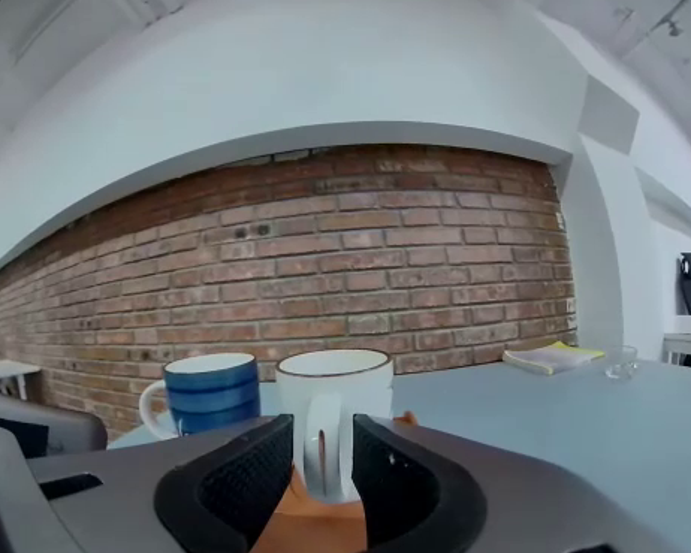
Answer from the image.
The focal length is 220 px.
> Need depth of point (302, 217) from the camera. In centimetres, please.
Looks like 61.9 cm.
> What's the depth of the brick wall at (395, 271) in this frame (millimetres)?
607 mm, roughly.
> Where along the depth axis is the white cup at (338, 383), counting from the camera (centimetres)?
Roughly 10.7 cm.
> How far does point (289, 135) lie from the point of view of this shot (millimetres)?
Estimated at 540 mm.
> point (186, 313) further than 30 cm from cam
yes
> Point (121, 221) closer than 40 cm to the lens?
no
